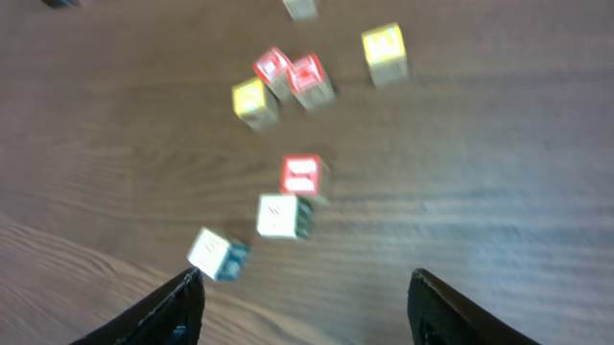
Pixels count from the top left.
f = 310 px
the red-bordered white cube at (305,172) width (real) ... 0.04 m
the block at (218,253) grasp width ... 0.04 m
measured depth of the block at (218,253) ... 0.24 m
